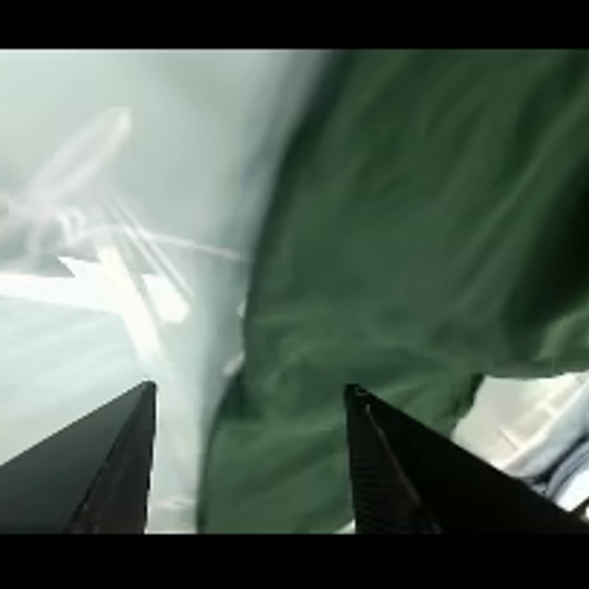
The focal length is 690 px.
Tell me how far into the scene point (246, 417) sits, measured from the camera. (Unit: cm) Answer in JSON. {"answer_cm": 27}
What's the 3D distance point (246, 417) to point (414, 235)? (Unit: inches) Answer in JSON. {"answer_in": 4}
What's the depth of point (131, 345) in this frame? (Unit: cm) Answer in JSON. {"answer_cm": 20}
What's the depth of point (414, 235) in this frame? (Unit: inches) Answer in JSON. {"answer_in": 10}
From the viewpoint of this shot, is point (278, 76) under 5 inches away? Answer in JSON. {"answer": false}
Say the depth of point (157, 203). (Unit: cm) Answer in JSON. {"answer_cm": 17}
